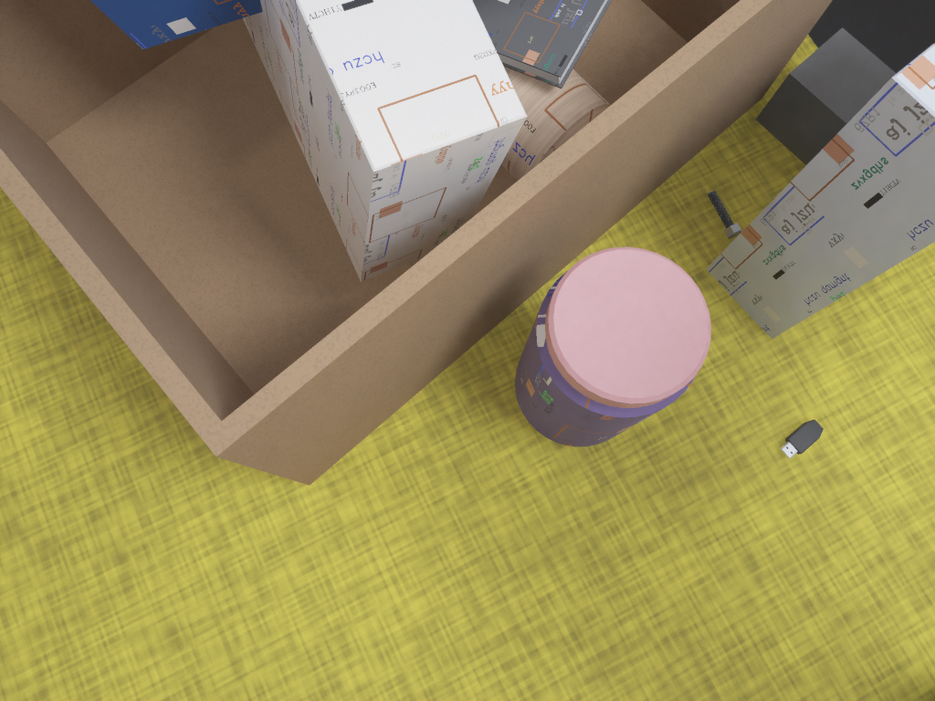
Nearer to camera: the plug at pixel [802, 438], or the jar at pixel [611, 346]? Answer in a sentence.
The jar is closer to the camera.
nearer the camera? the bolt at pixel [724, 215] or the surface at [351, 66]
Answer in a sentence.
The closer one is the surface at [351, 66].
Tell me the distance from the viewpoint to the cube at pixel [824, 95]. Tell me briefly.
Close to 432 millimetres.
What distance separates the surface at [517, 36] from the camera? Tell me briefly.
About 390 millimetres.
